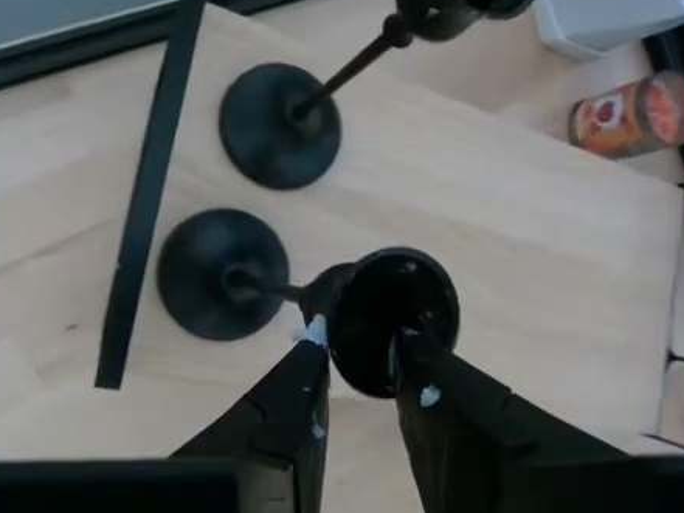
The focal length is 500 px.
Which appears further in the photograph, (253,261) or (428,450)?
(253,261)

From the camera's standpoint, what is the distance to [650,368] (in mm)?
393

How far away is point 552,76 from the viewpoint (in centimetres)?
55.9

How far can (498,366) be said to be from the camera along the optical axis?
0.334 metres

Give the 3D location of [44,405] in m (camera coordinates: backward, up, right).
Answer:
(-0.345, -0.108, -0.215)

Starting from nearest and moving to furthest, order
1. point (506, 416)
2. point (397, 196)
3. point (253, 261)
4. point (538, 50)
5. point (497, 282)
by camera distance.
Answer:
point (506, 416), point (253, 261), point (397, 196), point (497, 282), point (538, 50)

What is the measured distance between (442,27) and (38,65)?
320mm

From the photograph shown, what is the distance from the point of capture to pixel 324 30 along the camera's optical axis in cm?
44.4

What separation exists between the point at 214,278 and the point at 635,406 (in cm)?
33.1

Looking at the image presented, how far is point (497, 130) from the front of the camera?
1.102ft

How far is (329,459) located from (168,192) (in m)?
0.294

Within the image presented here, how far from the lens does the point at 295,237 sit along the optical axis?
27.5cm

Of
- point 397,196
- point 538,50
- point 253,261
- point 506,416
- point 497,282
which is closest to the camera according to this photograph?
point 506,416

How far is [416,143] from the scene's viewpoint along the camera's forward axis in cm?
30.9

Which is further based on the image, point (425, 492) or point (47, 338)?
point (47, 338)

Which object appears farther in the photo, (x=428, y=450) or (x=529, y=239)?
(x=529, y=239)

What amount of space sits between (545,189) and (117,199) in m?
0.310

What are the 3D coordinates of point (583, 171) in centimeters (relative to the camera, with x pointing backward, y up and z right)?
(-36.9, 6.1, 17.2)

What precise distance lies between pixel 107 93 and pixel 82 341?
0.188m

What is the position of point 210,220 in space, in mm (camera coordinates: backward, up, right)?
(-247, 18, -66)

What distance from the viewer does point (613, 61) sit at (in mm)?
598

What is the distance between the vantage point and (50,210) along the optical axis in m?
0.351

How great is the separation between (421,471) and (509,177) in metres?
0.284
